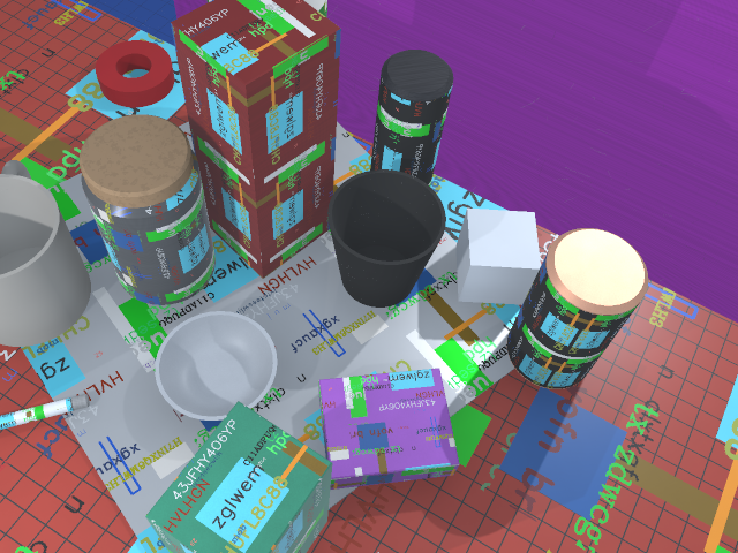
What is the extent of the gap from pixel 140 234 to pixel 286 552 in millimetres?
223

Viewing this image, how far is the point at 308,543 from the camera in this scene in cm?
48.2

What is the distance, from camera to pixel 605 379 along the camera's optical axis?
0.582 metres

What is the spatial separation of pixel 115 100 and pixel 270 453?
0.422 m

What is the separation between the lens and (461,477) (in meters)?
0.534

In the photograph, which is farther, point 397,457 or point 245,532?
point 397,457

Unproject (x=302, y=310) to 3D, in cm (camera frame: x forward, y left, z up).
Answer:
(59.3, 5.2, -2.6)

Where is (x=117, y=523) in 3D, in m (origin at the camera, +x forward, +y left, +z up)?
(0.501, 0.165, -0.162)

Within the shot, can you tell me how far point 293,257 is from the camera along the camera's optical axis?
619mm

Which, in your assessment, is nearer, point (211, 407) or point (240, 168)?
point (240, 168)

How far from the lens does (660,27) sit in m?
0.850

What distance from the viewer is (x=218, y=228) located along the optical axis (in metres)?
0.612

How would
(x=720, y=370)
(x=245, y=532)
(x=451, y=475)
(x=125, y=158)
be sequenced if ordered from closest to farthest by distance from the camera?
(x=245, y=532) < (x=125, y=158) < (x=451, y=475) < (x=720, y=370)

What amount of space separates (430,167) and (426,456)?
0.235 metres

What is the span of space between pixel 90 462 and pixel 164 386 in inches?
2.79

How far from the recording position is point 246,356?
0.563 m

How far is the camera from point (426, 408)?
0.530 meters
